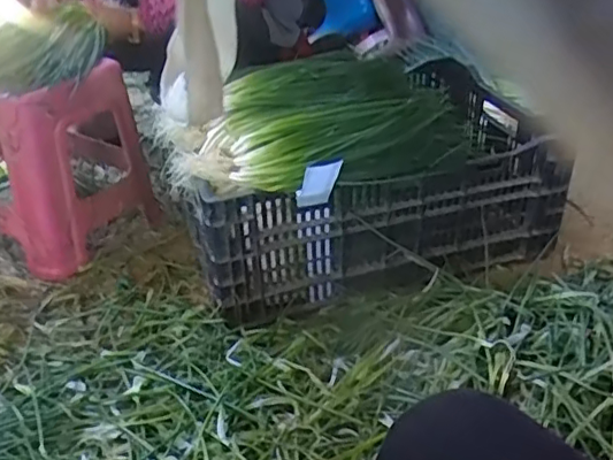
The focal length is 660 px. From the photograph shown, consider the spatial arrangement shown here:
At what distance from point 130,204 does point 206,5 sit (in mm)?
402

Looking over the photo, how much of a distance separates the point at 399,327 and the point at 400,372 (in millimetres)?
80

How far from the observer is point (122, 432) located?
0.806 m

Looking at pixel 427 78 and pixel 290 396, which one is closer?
pixel 290 396

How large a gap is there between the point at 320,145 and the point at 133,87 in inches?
42.52

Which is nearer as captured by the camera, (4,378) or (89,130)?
(4,378)

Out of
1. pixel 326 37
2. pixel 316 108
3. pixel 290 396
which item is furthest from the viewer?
pixel 326 37

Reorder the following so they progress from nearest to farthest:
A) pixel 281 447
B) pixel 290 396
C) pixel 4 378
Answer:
pixel 281 447 < pixel 290 396 < pixel 4 378

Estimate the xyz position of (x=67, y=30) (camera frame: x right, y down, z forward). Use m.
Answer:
(-0.422, -0.352, 1.163)

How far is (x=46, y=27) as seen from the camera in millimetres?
1155

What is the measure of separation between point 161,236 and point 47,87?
348 millimetres

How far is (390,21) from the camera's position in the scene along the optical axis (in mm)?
1954

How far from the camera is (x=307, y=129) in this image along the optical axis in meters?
0.985

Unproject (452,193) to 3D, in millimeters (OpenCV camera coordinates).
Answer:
(224, -56, 1012)

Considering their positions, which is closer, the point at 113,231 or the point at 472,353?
the point at 472,353

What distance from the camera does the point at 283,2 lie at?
1381 mm

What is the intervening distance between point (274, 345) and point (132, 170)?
0.492m

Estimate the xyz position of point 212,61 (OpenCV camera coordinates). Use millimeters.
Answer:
(-188, -335, 1312)

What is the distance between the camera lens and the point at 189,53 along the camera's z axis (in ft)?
4.329

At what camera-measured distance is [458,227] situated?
1.062 m

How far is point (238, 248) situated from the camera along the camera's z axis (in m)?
0.936

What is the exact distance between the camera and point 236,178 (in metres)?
0.939

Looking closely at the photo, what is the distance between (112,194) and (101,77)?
0.202 metres
